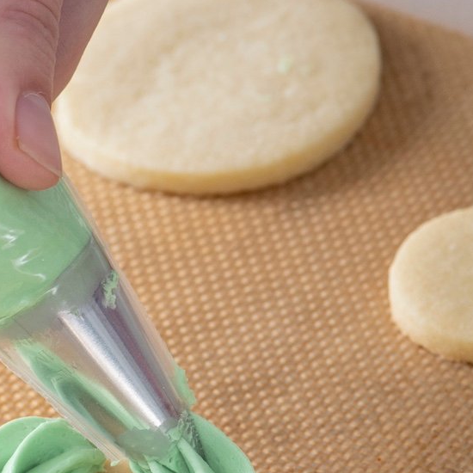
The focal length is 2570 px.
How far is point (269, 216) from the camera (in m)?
0.597
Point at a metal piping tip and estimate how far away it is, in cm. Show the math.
Position in the image: (101, 362)
Edges: (47, 292), (175, 457)
Apparent size = sqrt((175 - 47)^2 + (457 - 292)^2) = 209 px
Actual size ≈ 4.0 cm
Distance from the camera = focal length * actual size / apparent size = 2570 * 4.0 / 209 = 49.2 cm
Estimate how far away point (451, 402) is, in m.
0.549
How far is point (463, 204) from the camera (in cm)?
59.6
